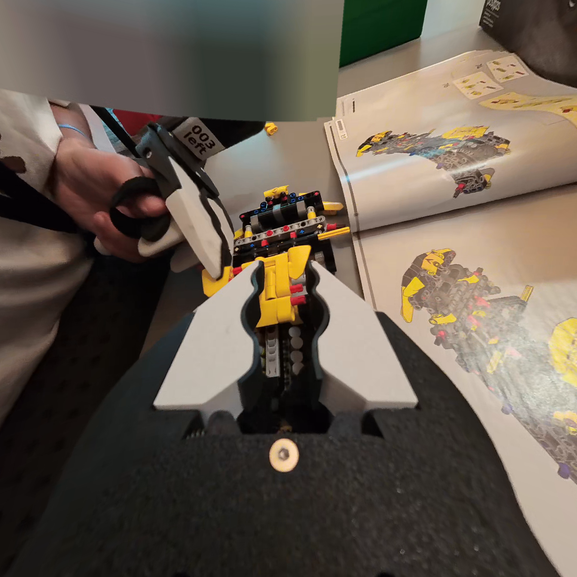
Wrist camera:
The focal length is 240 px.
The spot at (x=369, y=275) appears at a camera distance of 8 in.
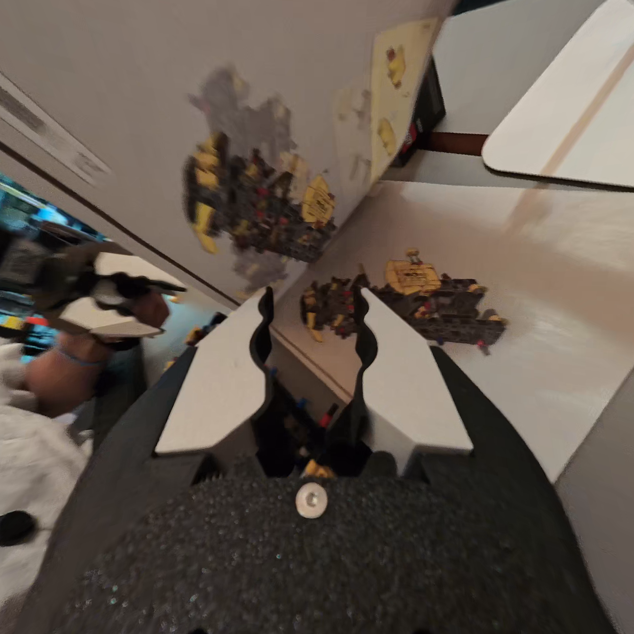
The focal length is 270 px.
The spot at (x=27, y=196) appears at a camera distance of 187 in.
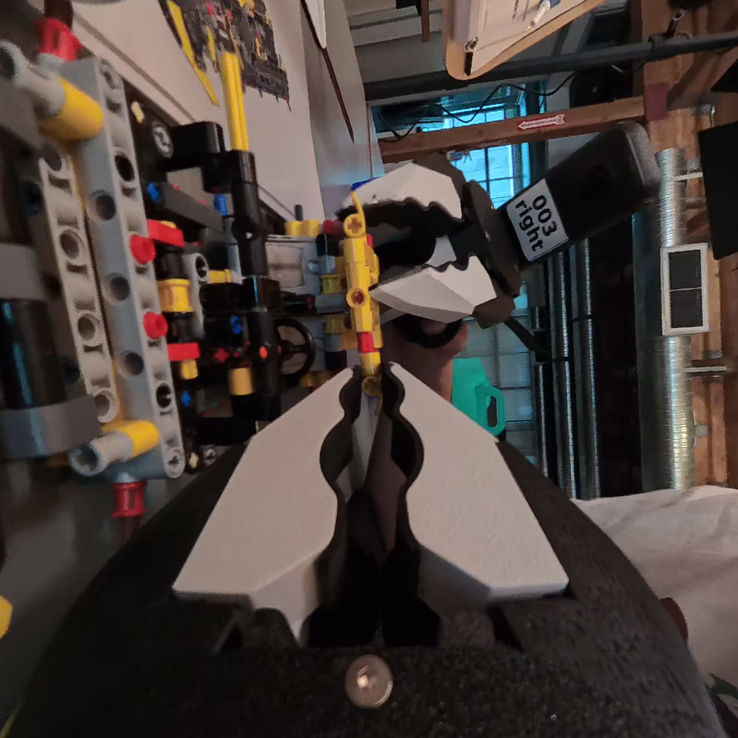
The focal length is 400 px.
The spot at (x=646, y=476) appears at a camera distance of 135 in.
